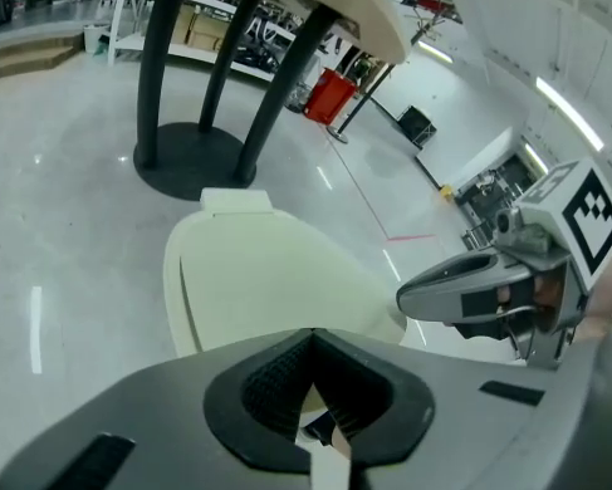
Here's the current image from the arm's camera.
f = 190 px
Input: which is nearer, the surface at x=152, y=328 or the surface at x=218, y=87
Tell me briefly.
Output: The surface at x=152, y=328 is closest.
Input: How long would a straight line from the surface at x=218, y=87 to the surface at x=398, y=117 be? (Unit: inches) Tell me briefly.
Output: Best guess: 196.3in.
Input: Based on this photo, what's the distance between the surface at x=363, y=204 and the surface at x=469, y=168? (Unit: inches) Tell me briefly.
Output: I'd say 174.8in.
Input: Pick the nearer of the surface at x=363, y=204 and the surface at x=199, y=151. Tell me briefly.
Output: Looks like the surface at x=199, y=151.
